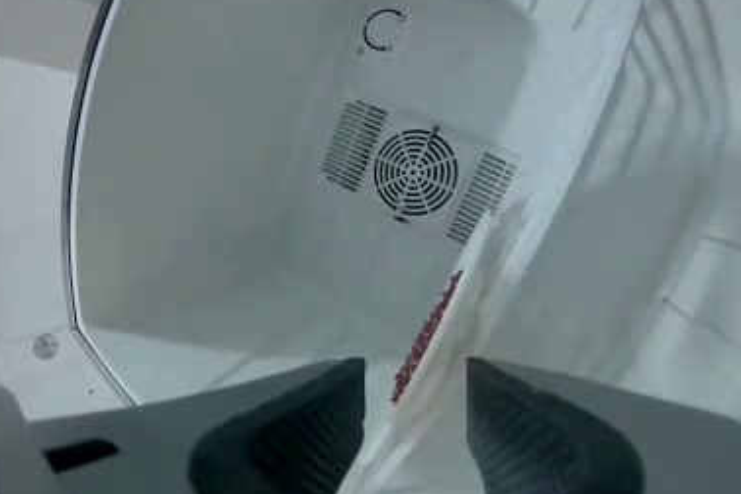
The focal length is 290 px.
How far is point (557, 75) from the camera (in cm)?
23.2
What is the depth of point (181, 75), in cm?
15.2
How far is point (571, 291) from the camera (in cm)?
25.8
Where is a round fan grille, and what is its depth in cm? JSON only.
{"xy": [414, 169], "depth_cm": 26.9}
